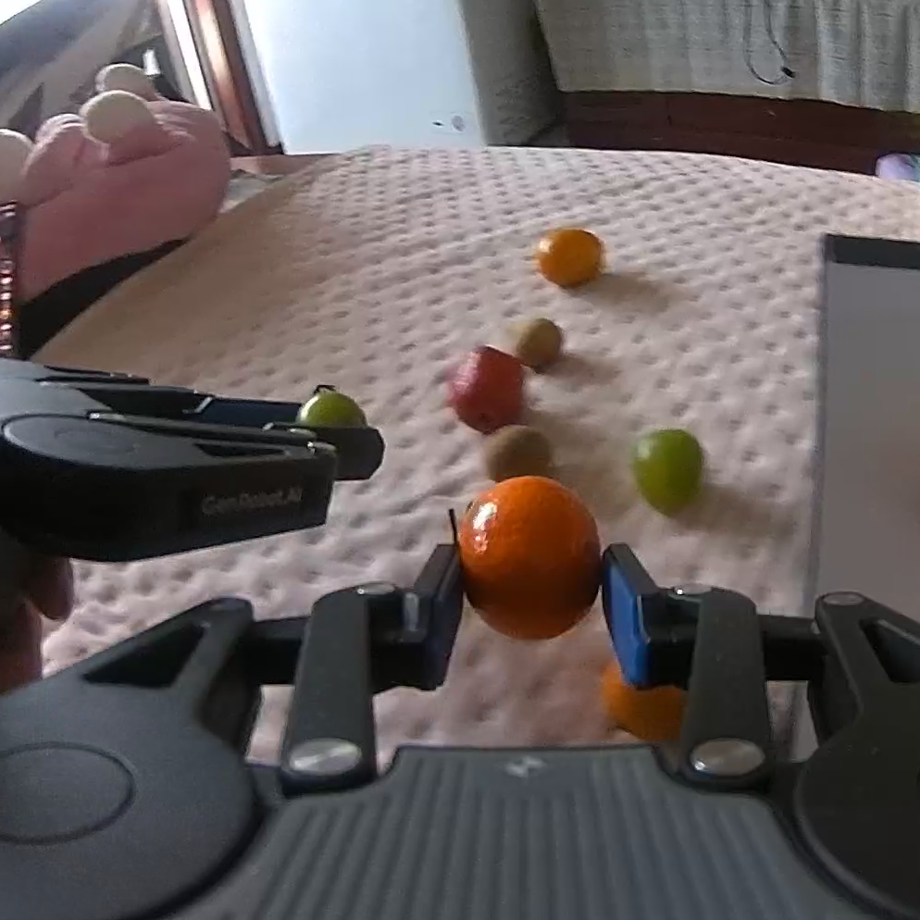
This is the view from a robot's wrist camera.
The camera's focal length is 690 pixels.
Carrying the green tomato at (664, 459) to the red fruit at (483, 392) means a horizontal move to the left in the frame.
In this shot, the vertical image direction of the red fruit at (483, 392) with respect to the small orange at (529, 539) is up.
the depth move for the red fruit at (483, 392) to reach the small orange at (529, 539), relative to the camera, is closer
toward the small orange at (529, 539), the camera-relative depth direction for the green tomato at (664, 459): closer
